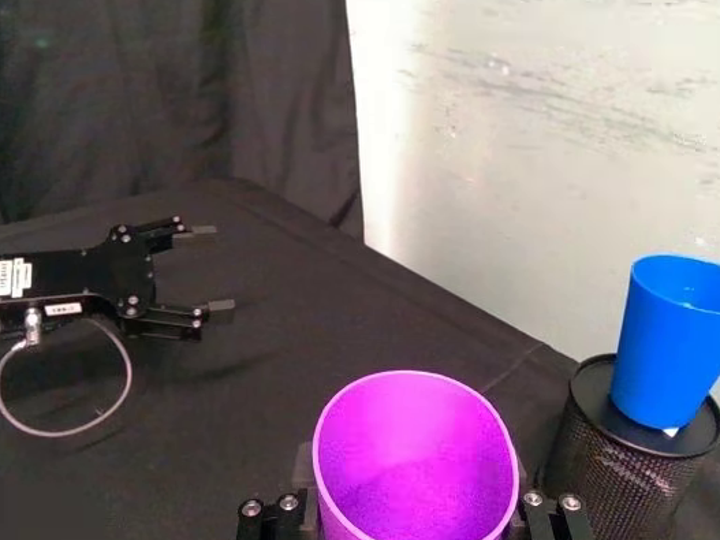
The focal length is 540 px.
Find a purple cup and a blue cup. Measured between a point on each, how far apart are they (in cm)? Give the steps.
Purple cup: at (414, 457), depth: about 17.1 cm
Blue cup: at (655, 369), depth: about 27.6 cm
Difference across the image: about 13.4 cm
Depth difference = 27.6 - 17.1 = 10.5 cm
Total distance = sqrt(difference across the image^2 + depth difference^2) = sqrt(13.4^2 + 10.5^2) = 17.0 cm
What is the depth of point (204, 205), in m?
0.767
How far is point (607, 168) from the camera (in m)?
0.693
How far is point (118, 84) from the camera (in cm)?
73.4
